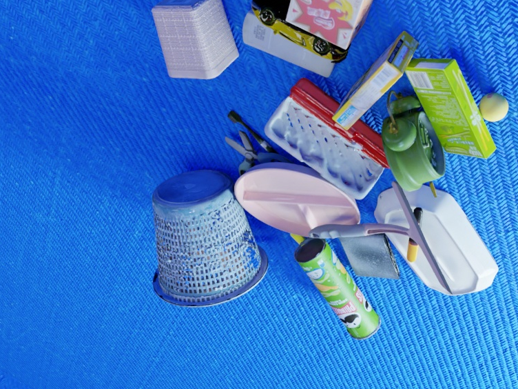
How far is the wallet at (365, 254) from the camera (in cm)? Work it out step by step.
Edges: (339, 238), (399, 277)
Actual size across the line of sight ≈ 13.6 cm
Apparent size = sqrt((399 - 339)^2 + (277 - 238)^2) = 72 px
Focal length ≈ 630 px
Distance = focal length * actual size / apparent size = 630 * 13.6 / 72 = 119.0 cm
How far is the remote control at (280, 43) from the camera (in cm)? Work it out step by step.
Edges: (242, 24), (329, 76)
Actual size across the line of sight ≈ 15.1 cm
Apparent size = sqrt((329 - 242)^2 + (76 - 24)^2) = 101 px
Distance = focal length * actual size / apparent size = 630 * 15.1 / 101 = 94.2 cm
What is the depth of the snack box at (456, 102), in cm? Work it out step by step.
Edges: (427, 59), (477, 157)
Actual size across the line of sight ≈ 15.7 cm
Apparent size = sqrt((477 - 427)^2 + (157 - 59)^2) = 110 px
Distance = focal length * actual size / apparent size = 630 * 15.7 / 110 = 89.9 cm
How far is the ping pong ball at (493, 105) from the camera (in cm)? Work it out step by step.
Edges: (478, 106), (509, 106)
Actual size across the line of sight ≈ 4.2 cm
Apparent size = 509 - 478 = 31 px
Distance = focal length * actual size / apparent size = 630 * 4.2 / 31 = 85.4 cm
